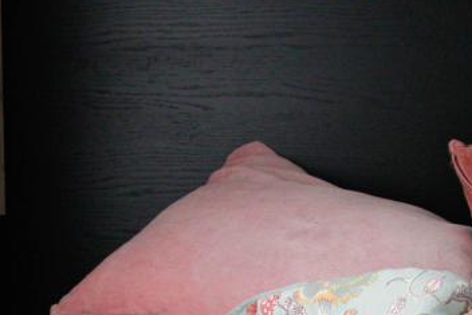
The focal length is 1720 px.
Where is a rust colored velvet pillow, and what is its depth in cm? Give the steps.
Pixel: (256, 247)
Edge pixels: (51, 311), (469, 227)
Apparent size = √((469 - 51)² + (311 - 227)²) = 426 px
Real size ≈ 41.4 cm
Distance from the camera = focal length · real size / apparent size = 1720 · 41.4 / 426 = 167.2 cm
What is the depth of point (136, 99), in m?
1.930
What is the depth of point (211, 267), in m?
1.646
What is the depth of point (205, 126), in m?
1.934
